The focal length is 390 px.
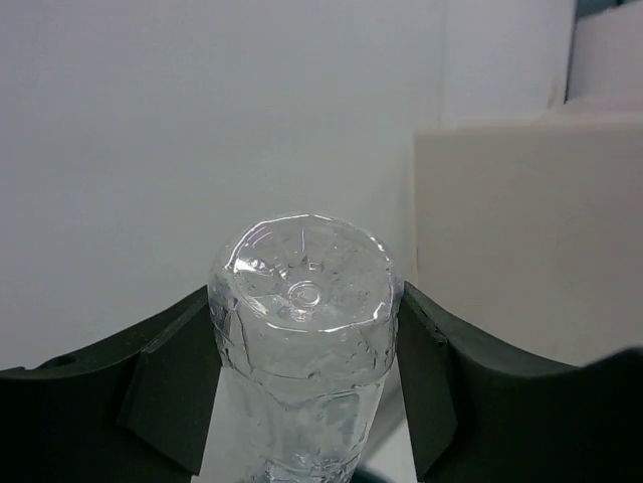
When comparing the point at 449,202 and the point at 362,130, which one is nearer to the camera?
the point at 362,130

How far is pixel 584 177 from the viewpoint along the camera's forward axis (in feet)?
2.007

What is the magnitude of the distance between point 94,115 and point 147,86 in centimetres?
5.9

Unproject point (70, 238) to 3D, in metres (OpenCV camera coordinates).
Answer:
(-0.238, -0.003, 0.365)

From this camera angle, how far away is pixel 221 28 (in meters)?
0.433

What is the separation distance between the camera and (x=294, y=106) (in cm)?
52.7

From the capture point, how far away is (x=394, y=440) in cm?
71.3

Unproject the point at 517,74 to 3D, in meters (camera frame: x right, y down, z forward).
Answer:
(0.529, -0.458, 1.071)

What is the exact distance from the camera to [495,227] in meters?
0.730

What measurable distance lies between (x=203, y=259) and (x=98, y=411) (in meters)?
0.423

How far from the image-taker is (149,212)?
41.5 centimetres

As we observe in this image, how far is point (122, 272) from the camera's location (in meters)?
0.405

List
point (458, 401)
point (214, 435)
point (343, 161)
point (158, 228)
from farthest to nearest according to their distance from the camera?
point (343, 161) → point (214, 435) → point (158, 228) → point (458, 401)

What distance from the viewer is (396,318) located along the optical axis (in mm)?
138

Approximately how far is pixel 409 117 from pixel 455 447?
720mm

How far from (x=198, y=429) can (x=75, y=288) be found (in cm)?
33.3

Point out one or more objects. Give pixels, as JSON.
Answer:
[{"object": "clear plastic bottle", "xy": [300, 302]}]

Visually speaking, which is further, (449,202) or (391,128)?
(449,202)
